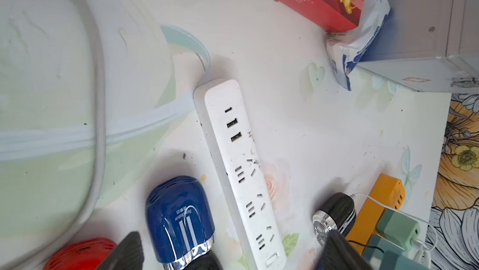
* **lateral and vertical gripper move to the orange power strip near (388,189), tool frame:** 267mm right / 226mm down.
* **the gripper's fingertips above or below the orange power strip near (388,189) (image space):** Below.
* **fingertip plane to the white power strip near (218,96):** 143mm.
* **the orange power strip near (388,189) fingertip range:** 435mm.
